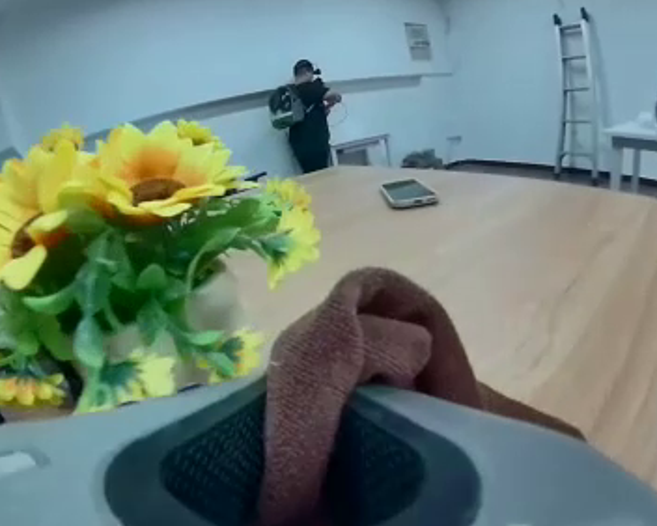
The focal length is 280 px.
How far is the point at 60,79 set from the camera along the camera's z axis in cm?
171.8

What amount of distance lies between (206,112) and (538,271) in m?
3.172

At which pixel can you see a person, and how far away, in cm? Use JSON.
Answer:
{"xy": [307, 120], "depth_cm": 260.5}

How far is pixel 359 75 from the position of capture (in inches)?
121.01

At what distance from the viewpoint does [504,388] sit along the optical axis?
0.478ft

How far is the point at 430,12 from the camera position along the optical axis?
10.260 feet

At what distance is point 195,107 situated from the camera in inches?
97.41

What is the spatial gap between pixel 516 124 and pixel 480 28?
1433 millimetres

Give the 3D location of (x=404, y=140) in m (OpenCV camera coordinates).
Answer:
(1.093, -1.702, 3.707)

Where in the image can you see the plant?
(120, 250)

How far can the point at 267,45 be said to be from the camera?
8.220 feet

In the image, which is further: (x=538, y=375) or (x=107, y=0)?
(x=107, y=0)

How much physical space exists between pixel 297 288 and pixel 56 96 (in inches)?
136.02

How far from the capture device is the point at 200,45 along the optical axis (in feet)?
7.288

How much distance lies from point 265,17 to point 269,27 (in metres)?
0.118

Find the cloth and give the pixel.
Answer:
(353, 336)

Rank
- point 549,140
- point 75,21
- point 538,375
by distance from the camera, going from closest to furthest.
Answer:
point 538,375
point 75,21
point 549,140

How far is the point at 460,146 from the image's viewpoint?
4200mm

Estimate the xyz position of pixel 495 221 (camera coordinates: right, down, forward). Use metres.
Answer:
(0.231, -0.054, 0.360)
